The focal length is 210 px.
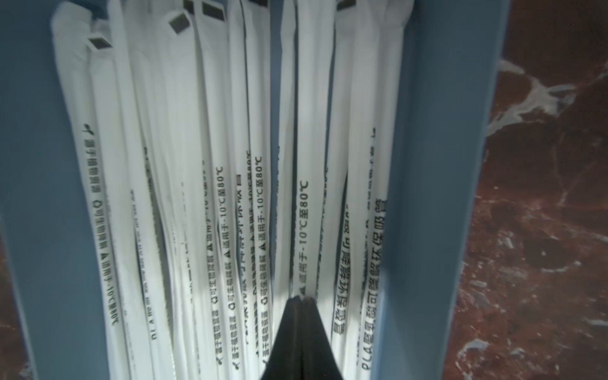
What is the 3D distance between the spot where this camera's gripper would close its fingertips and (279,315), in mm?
27

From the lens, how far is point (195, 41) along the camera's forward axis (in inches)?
3.66

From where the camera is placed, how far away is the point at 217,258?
11.1 cm

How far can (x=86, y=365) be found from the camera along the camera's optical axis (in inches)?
4.65

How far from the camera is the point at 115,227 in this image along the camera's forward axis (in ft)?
0.373

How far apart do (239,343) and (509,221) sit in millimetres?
151

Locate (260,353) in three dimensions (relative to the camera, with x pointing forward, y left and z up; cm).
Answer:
(12.1, 2.2, -8.8)

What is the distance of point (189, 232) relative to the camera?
0.358 feet

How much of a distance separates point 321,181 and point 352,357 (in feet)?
0.293

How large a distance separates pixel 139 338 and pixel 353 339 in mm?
123

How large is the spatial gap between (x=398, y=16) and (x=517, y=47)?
5.5cm

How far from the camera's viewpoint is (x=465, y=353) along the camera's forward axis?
4.55 inches

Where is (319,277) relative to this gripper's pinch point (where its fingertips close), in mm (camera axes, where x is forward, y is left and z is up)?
(13, -10, 8)

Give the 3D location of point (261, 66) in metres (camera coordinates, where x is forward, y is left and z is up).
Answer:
(0.094, 0.016, 0.050)

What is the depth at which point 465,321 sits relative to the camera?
0.113 m

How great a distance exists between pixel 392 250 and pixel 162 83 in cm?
13.3

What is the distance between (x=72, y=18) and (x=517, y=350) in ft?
0.870

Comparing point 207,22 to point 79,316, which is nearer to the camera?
point 207,22

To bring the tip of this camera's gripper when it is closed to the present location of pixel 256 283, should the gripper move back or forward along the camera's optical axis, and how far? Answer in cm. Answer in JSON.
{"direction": "forward", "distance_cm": 2.0}

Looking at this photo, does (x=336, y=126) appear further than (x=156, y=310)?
No

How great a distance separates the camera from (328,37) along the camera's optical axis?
0.088m

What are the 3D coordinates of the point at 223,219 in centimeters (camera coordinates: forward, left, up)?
(10.7, 3.8, -1.5)

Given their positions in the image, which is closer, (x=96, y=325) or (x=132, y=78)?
(x=132, y=78)

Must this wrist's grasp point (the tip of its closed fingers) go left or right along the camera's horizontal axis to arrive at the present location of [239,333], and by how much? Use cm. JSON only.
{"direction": "left", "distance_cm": 3.3}

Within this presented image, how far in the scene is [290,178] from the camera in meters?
0.102
